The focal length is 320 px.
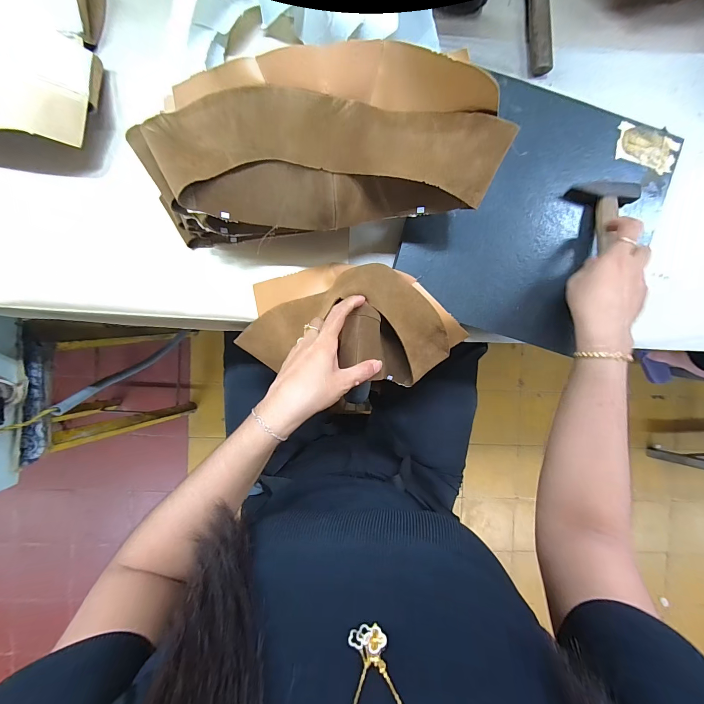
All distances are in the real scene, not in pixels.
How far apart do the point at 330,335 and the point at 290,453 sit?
244 mm

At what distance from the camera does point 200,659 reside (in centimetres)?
16.2

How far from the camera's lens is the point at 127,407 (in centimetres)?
112.9

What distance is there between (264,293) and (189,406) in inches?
33.57

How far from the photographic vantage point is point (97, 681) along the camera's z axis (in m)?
0.18

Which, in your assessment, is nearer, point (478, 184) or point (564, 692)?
point (564, 692)

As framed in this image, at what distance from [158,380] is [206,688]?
3.902 ft

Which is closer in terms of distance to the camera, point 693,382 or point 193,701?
point 193,701

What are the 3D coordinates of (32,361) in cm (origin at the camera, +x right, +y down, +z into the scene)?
(-55.6, 1.7, 54.8)

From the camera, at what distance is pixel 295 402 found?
11.17 inches

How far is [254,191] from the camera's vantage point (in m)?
0.33

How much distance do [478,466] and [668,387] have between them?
0.74m

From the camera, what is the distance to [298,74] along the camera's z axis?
25.6 centimetres

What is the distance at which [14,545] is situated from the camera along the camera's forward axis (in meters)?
1.17

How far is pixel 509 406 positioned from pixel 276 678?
3.814 feet

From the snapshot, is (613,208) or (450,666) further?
(613,208)

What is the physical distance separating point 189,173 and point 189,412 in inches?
38.20

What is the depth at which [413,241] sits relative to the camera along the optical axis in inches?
15.39

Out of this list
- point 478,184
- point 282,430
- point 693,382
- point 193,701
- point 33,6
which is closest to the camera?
point 193,701

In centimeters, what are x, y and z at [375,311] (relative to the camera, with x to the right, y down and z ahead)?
(2.7, -4.6, 35.7)

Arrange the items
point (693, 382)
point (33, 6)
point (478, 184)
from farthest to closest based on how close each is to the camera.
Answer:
point (693, 382) > point (33, 6) > point (478, 184)

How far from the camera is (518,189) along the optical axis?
1.294ft

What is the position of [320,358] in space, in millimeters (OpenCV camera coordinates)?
(-30, 6, 302)
